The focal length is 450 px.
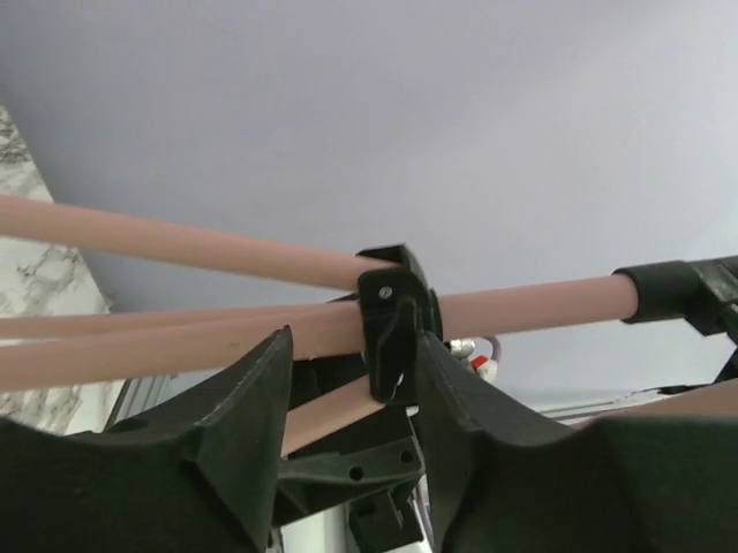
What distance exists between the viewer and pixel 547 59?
465mm

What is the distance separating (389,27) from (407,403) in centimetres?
39.7

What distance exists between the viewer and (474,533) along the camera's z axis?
0.070m

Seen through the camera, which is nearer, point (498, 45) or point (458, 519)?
point (458, 519)

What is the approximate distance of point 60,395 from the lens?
42.6 cm

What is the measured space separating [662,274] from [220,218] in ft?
1.564

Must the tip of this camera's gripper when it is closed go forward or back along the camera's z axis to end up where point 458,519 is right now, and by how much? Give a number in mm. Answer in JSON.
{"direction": "back", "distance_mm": 72}

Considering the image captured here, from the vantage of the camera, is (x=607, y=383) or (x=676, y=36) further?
(x=607, y=383)

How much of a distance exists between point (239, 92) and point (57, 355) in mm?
367

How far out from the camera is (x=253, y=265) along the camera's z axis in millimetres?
158

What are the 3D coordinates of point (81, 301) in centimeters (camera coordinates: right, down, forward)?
(-31.1, 2.0, 47.7)

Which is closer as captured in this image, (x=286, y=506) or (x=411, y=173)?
(x=286, y=506)

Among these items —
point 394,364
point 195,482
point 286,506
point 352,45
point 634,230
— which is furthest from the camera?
point 634,230

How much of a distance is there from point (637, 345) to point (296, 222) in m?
0.605

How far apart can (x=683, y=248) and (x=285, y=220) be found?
22.04 inches

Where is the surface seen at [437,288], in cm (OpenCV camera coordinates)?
(9.2, 0.9, 64.4)

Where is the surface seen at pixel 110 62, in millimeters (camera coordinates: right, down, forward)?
(-252, -211, 429)

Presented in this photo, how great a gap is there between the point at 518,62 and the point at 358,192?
221 millimetres

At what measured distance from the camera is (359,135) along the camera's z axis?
50.0 cm

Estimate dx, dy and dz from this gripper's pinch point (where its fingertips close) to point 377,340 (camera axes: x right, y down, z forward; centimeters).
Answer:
(0.8, 0.1, 0.9)

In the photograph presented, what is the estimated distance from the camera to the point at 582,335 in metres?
0.732

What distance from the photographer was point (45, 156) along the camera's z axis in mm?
464

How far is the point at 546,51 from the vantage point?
0.460 meters

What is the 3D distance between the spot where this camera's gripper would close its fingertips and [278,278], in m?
0.037

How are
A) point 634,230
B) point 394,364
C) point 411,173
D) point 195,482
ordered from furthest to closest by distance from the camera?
1. point 634,230
2. point 411,173
3. point 394,364
4. point 195,482

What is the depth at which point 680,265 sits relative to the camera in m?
0.189

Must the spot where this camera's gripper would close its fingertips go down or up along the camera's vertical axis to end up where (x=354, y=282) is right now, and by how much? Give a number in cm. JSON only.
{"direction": "up", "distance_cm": 1.9}
